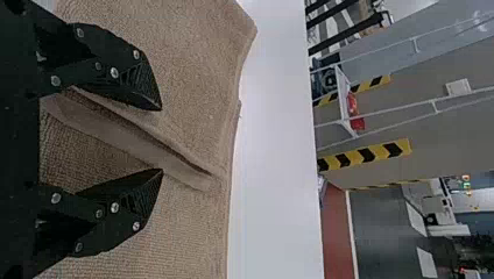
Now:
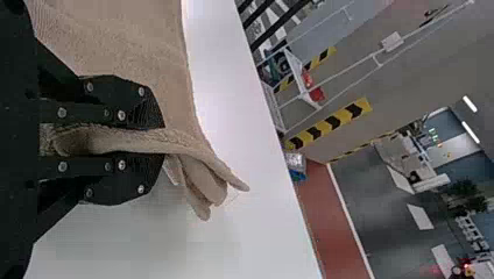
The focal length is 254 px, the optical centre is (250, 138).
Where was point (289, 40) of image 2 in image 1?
[343, 57]
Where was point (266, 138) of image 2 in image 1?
[309, 241]
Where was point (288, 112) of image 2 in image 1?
[322, 132]
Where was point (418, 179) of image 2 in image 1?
[435, 223]
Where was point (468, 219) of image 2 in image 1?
[477, 274]
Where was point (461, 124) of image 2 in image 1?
out of view
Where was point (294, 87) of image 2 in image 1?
[334, 107]
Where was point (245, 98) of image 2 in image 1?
[296, 184]
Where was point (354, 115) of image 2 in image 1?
[392, 155]
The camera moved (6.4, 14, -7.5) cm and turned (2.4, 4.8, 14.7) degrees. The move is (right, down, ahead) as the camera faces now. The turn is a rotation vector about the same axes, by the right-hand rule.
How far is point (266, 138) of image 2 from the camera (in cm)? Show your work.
Same point in image 1: (309, 241)
Lens distortion: small
Without the rotation = (309, 241) rotated by (-2.4, -4.8, -14.7) degrees = (313, 236)
Disparity in y = 236 − 138 = 98 px
Pixels from centre = 236 − 138 = 98 px
Depth = (focal length × move down − pixels from centre × move ahead) ÷ disparity = (254 × 14 − 98 × (-7.5)) ÷ 98 = (3556 − (-735)) ÷ 98 = 4291 ÷ 98 = 43.8 cm
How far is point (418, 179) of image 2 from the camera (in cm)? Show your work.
Same point in image 1: (435, 223)
Lens distortion: small
Without the rotation = (435, 223) rotated by (-2.4, -4.8, -14.7) degrees = (422, 185)
Disparity in y = 185 − 179 = 6 px, too small to triangulate
Depth by eye ≈ 759.8 cm
